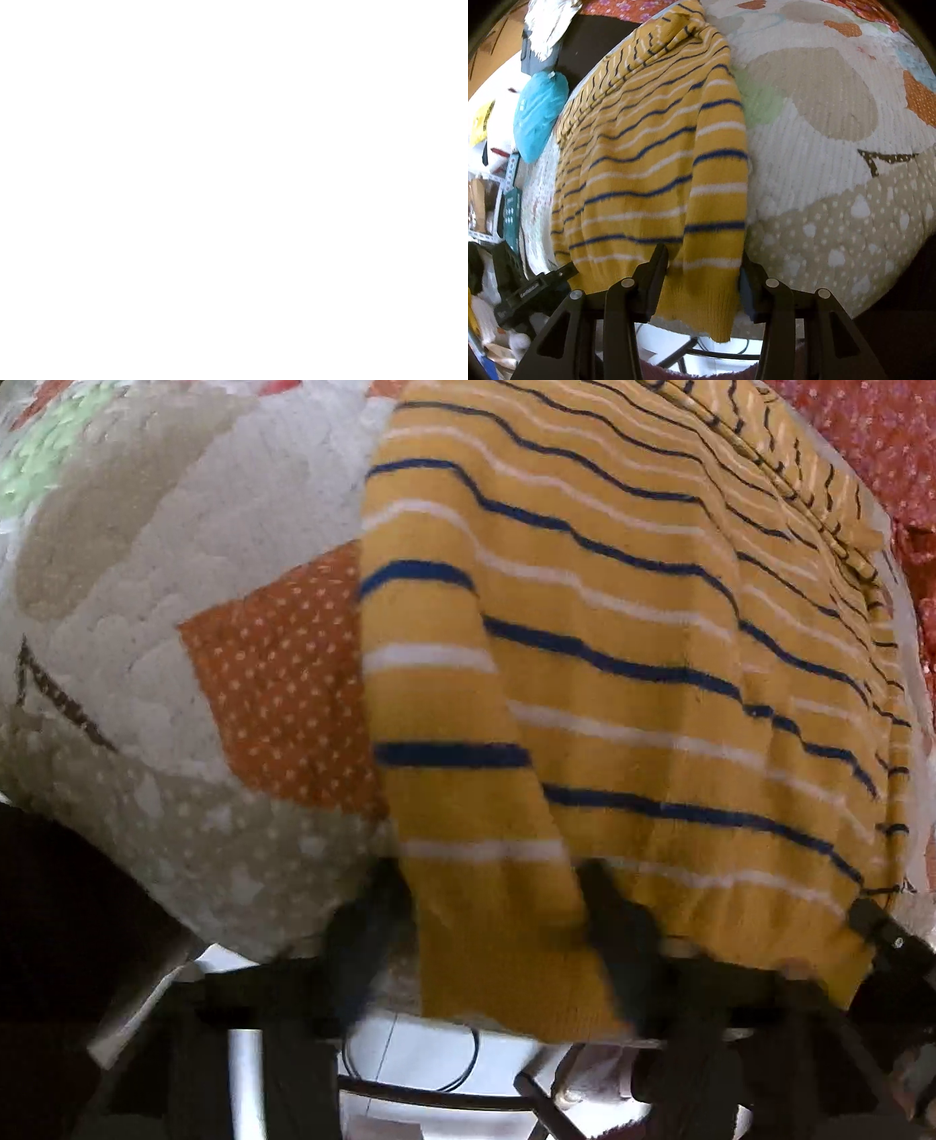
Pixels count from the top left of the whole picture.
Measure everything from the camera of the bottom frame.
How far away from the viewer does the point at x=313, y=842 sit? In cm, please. 11
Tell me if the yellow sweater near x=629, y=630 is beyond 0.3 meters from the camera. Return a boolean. false
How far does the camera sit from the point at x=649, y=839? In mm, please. 109
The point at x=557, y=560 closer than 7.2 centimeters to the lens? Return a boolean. false
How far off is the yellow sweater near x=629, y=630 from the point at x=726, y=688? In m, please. 0.04
